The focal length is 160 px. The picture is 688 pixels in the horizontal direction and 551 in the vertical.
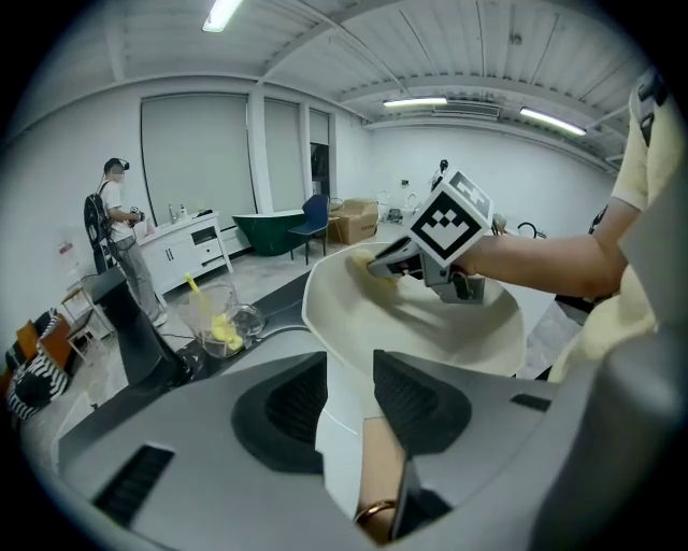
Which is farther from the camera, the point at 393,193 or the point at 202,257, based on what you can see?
the point at 393,193

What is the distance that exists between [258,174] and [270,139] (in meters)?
0.75

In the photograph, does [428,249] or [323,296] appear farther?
[323,296]

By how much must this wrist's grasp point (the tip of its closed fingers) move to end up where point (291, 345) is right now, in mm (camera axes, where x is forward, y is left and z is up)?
(131, 97, -63)

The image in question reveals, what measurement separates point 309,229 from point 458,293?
207.3 centimetres

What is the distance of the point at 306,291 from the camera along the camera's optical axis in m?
0.20

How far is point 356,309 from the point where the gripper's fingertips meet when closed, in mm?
167

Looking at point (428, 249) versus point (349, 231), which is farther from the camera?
point (349, 231)

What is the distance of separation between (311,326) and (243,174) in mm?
3064

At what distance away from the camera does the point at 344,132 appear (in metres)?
3.20

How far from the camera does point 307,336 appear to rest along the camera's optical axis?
0.854 ft

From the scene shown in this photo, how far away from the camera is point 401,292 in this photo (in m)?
0.30

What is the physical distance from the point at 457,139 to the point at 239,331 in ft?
16.38

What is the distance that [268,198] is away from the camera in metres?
2.51

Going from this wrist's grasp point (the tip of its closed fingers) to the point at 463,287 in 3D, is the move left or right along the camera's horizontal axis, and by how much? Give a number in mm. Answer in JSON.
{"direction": "right", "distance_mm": 154}

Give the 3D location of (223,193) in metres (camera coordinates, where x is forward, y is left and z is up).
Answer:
(1.985, 1.909, 1.243)

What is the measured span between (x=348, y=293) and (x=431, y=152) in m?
4.77

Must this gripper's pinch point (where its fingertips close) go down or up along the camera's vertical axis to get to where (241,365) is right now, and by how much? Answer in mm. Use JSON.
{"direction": "down", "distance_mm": 86}

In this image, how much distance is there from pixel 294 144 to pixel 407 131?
116.52 inches

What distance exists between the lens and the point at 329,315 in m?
0.22

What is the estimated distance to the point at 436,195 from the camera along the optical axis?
13.2 centimetres

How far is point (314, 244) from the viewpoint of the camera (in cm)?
273.4

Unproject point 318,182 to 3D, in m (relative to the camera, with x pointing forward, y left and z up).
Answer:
(3.629, 0.695, 2.239)

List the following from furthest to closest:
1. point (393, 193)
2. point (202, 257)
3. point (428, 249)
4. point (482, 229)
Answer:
point (393, 193) > point (202, 257) > point (428, 249) > point (482, 229)

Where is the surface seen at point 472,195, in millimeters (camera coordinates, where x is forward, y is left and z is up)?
(127, -123, 78)

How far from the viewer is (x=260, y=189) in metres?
2.35

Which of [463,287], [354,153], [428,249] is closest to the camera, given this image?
[428,249]
